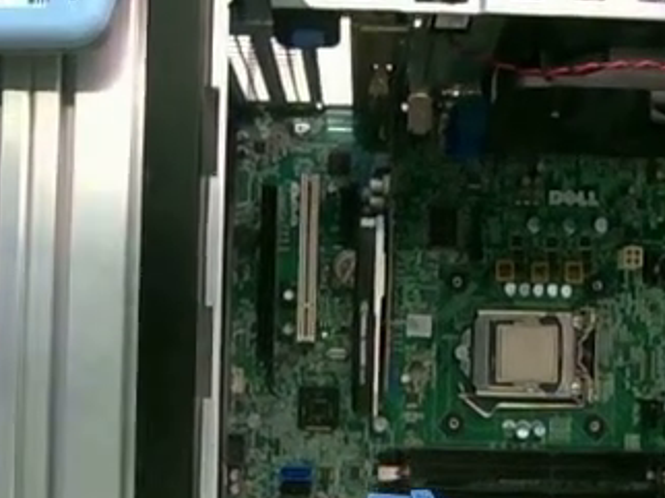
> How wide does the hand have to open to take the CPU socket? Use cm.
5.5
